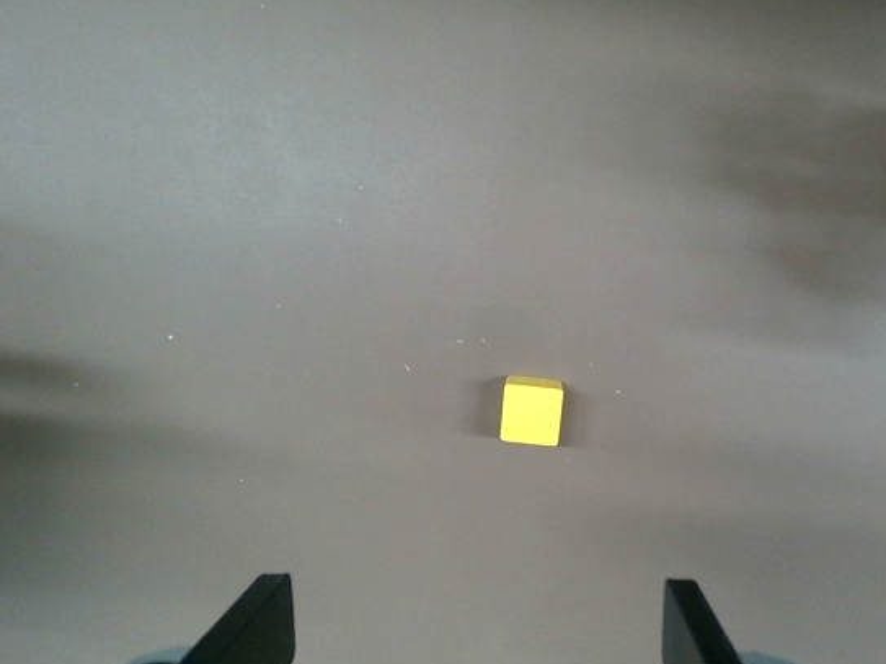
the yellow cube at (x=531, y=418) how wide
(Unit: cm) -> 5 cm
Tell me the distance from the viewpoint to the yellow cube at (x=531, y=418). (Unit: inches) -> 21 in
